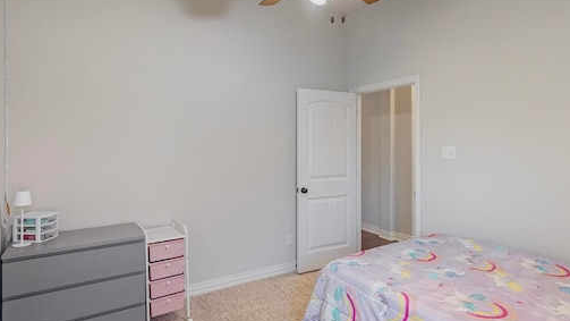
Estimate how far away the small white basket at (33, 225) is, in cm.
213.9
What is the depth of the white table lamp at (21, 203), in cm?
210.2
